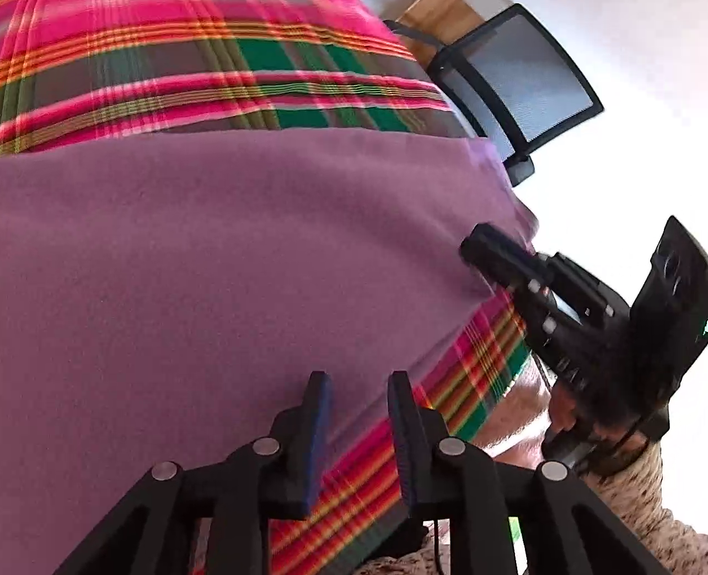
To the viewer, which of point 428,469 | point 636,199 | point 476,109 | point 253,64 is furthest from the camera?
point 476,109

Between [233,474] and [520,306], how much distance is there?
15.7 cm

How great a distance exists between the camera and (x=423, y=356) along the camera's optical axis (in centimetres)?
17.0

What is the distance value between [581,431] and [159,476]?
0.826 ft

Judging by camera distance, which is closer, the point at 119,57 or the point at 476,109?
the point at 119,57

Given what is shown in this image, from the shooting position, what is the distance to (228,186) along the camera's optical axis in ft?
0.431

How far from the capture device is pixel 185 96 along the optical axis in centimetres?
14.3

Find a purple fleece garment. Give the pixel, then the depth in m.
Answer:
[171,263], 0.112 m

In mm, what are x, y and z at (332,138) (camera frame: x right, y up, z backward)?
(-11, 79, -167)

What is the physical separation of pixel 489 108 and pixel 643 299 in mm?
943

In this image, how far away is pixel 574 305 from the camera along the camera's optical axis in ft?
0.596

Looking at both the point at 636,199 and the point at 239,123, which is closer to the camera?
the point at 239,123

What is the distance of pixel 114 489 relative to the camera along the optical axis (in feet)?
0.253

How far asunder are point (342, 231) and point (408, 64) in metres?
0.257

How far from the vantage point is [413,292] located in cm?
17.5

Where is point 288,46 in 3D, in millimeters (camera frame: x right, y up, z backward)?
(-50, 180, -202)

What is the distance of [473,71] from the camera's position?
0.851m

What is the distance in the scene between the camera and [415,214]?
183mm
